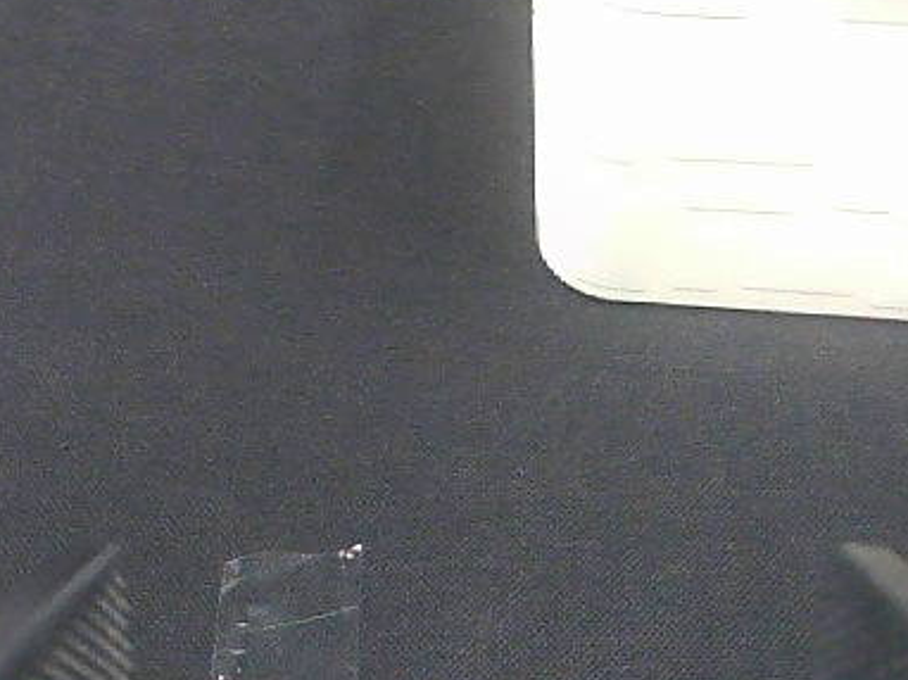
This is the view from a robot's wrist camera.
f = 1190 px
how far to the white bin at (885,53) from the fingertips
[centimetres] 25.6 cm
